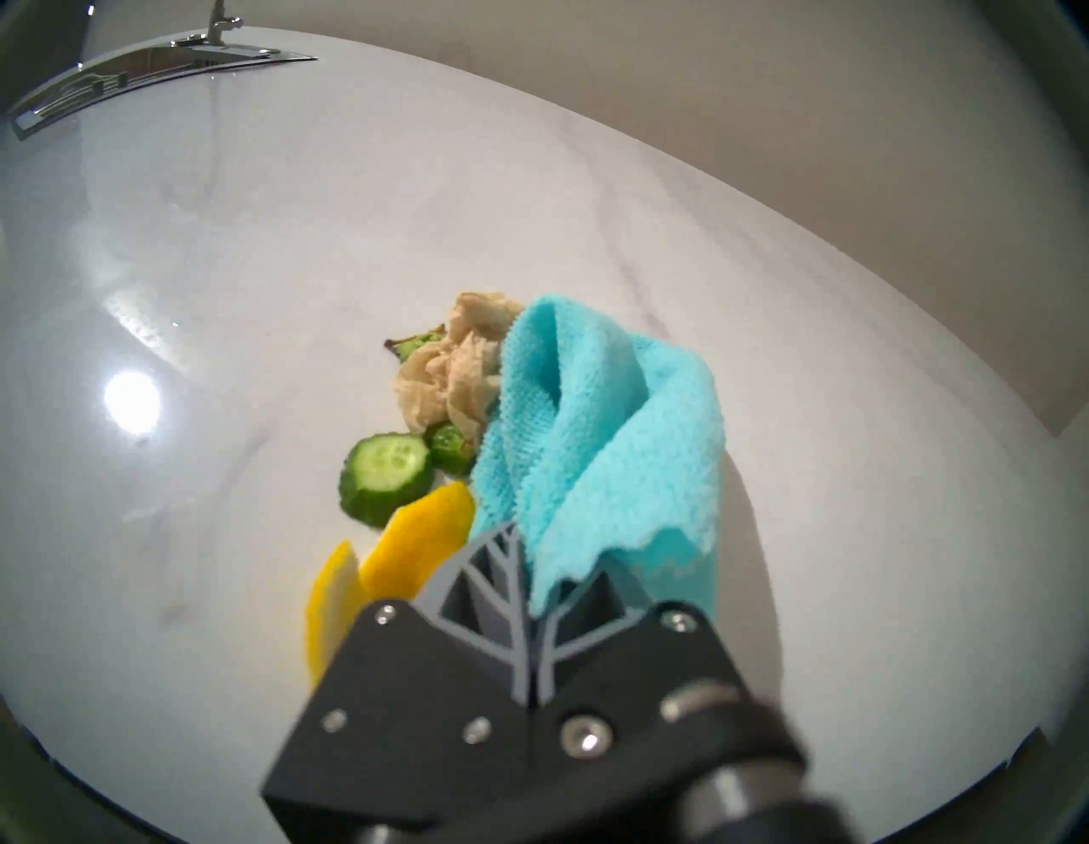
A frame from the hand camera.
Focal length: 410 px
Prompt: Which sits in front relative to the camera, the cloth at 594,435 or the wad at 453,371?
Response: Going with the cloth.

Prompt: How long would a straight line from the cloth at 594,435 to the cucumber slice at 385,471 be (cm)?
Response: Approximately 5.9 centimetres.

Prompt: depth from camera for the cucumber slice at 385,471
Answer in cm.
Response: I'd say 11.4 centimetres.

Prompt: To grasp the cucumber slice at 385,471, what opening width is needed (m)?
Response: My estimate is 0.031 metres.

